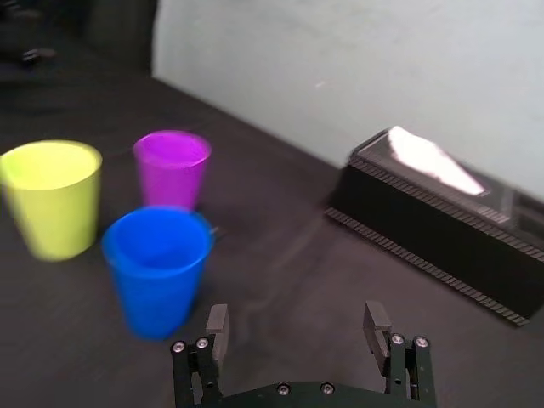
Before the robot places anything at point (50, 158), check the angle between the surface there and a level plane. 70°
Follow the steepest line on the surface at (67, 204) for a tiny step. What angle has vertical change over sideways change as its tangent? 82°
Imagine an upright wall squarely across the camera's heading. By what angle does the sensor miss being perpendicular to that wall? 56°
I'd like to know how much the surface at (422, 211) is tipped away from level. 89°
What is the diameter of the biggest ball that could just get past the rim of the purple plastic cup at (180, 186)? 6.0 centimetres
